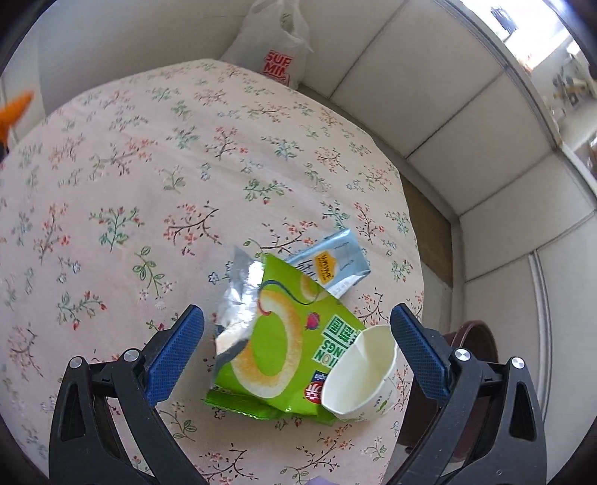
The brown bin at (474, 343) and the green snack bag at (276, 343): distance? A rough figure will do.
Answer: About 441 millimeters.
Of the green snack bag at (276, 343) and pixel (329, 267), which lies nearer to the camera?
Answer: The green snack bag at (276, 343).
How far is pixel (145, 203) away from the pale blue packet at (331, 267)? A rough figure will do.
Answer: About 183 millimeters.
